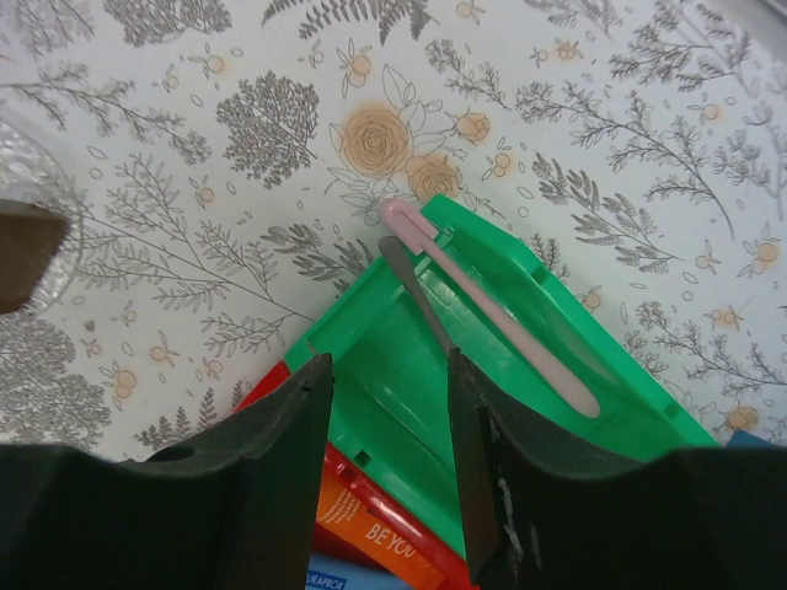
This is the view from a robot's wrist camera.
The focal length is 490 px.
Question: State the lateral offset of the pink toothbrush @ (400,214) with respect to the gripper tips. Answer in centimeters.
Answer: right: 0.4cm

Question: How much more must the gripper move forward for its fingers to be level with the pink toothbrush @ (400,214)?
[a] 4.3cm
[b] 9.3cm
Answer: [b]

